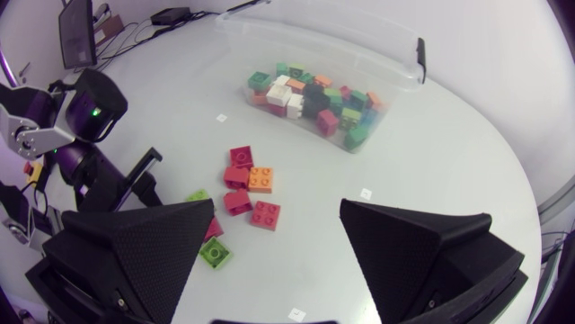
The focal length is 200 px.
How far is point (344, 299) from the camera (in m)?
0.200
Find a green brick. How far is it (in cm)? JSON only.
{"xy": [214, 252], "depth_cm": 22.5}
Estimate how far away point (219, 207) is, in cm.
27.4
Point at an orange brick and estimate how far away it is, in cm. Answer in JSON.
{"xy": [260, 184], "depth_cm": 27.3}
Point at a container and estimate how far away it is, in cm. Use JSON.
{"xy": [306, 43], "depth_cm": 19.3}
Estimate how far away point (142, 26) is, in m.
0.829
